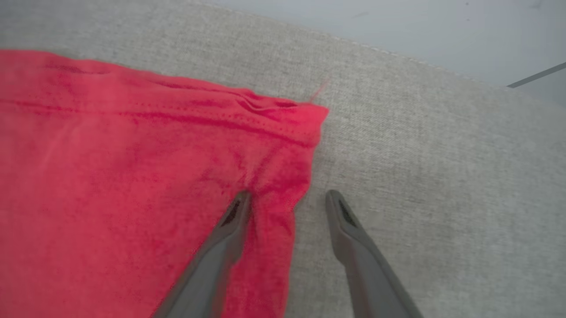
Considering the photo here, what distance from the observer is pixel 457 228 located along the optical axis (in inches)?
5.00

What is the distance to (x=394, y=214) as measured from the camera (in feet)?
0.40

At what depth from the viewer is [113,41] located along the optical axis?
12.9 centimetres

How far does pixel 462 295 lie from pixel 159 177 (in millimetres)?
184

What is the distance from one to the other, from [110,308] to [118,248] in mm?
29

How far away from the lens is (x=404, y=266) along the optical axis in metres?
0.12

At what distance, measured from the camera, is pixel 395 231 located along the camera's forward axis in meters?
0.12

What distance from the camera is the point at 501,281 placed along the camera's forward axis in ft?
0.40

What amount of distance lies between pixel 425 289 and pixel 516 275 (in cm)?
6.3

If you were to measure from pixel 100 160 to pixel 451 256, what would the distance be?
0.671 feet

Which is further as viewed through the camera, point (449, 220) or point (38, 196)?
point (449, 220)

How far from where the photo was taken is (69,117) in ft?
0.38

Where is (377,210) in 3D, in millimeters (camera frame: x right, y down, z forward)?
(54, 29, 123)

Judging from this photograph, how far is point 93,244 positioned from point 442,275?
0.625 feet

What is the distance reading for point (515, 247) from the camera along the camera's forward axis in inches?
5.00

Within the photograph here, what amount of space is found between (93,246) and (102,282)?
19 mm

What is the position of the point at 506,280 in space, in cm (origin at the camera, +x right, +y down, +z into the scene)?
(13.5, 7.3, 12.2)

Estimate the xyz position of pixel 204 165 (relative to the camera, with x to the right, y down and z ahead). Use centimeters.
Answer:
(-4.2, 0.4, 12.0)

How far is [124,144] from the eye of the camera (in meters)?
0.12
